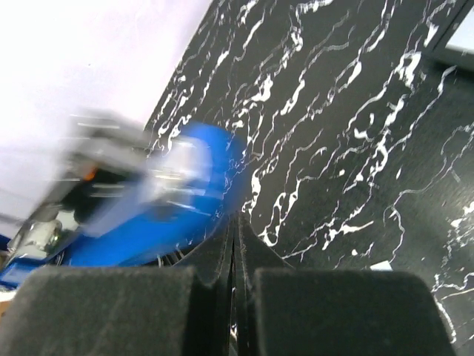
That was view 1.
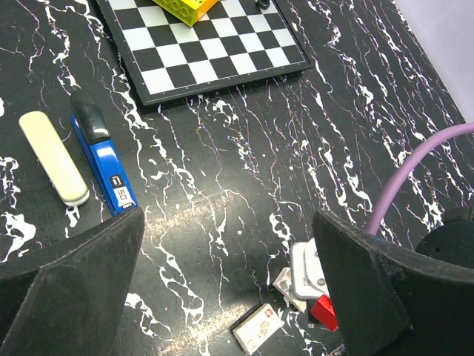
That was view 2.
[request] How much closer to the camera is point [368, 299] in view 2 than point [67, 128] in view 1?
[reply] 0.498 m
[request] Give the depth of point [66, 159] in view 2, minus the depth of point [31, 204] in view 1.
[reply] -0.341 m
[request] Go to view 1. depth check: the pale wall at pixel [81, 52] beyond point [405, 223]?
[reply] Yes
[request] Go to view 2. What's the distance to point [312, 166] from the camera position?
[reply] 0.472 m
